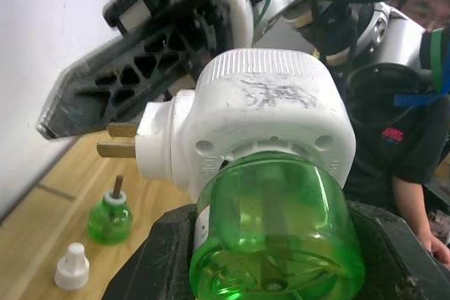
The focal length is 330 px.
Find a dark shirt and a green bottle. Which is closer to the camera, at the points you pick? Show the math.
Dark shirt: at (403, 149), depth ~ 88.1 cm
Green bottle: at (277, 257), depth ~ 7.0 cm
Depths: 7.0 < 88.1
Answer: green bottle
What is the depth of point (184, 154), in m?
0.101
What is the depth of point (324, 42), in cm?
27.7
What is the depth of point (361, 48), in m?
0.284
